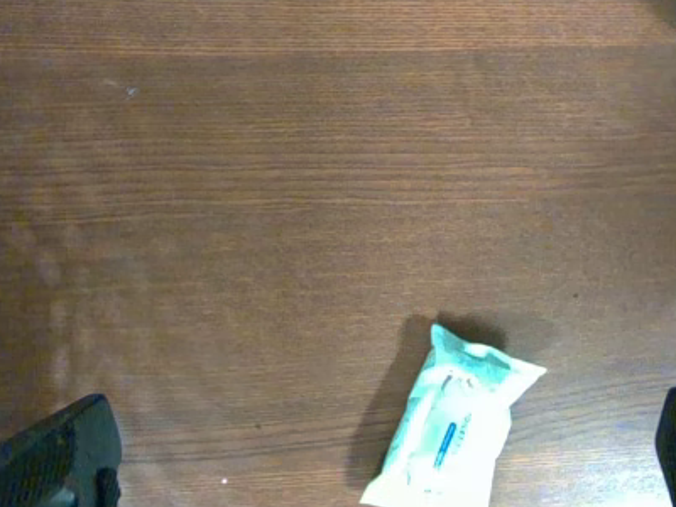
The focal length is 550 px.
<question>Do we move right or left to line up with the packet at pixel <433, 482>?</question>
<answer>Right.</answer>
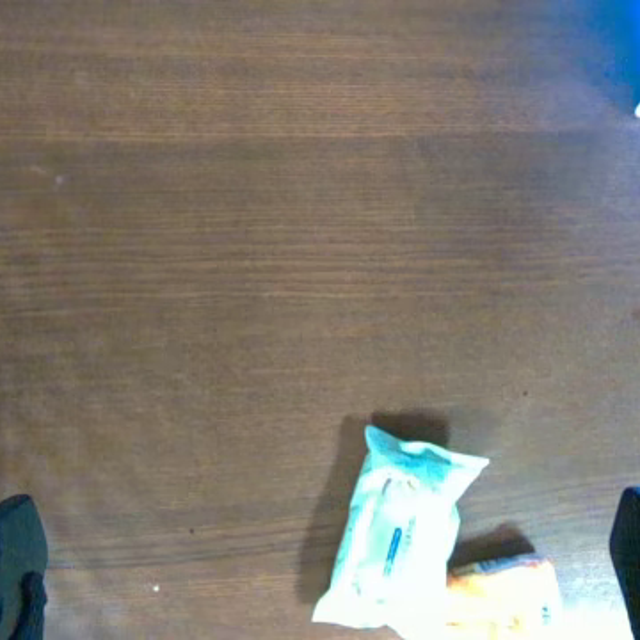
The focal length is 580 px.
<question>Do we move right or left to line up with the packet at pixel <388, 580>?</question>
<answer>Right.</answer>
